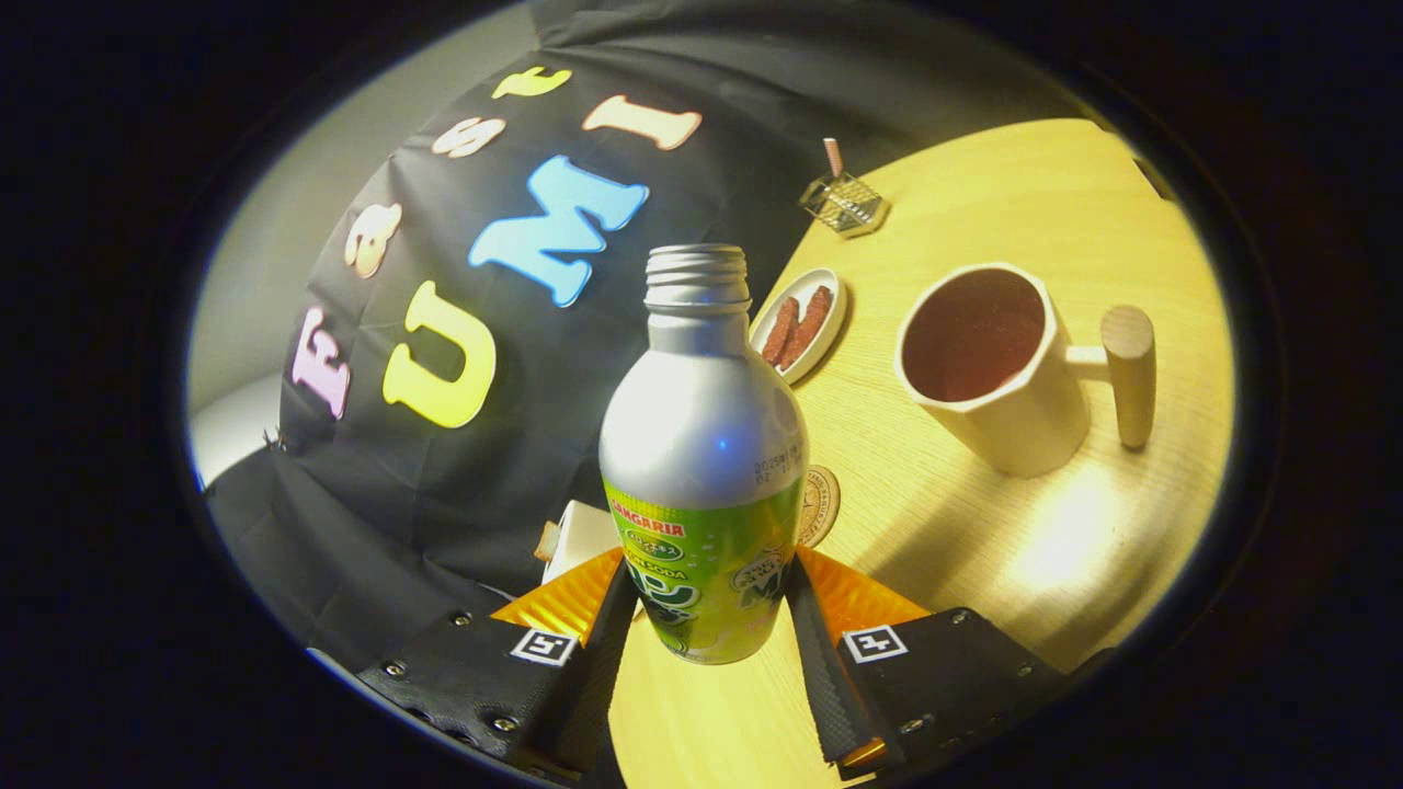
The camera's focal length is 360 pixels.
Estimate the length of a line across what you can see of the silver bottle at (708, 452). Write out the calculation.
Actual size ≈ 5.6 cm
Edges: (601, 435), (805, 468)
Size in pixels = √((805 − 601)² + (468 − 435)²) = 207 px
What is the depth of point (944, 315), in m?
0.15
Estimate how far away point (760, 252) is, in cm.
75.3
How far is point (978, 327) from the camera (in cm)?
15.1
